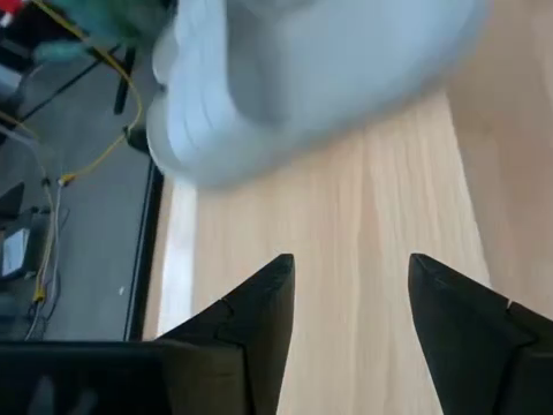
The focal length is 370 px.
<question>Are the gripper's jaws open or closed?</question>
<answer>The gripper's jaws are open, with a wide gap between them.</answer>
<question>What's the z-distance of the grey slides @ (310, 69) from the camera?</question>
<answer>0.23 m</answer>
<question>Depth estimate for the point at (99, 200), please.</question>
<answer>2.80 m</answer>
<question>Judging from the image, how far is the grey slides @ (310, 69) from the point at (8, 155)?</question>
<answer>5.20 m</answer>
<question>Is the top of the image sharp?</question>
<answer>No, it's blurry.</answer>
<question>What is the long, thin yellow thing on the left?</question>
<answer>It looks like a yellow cable.</answer>
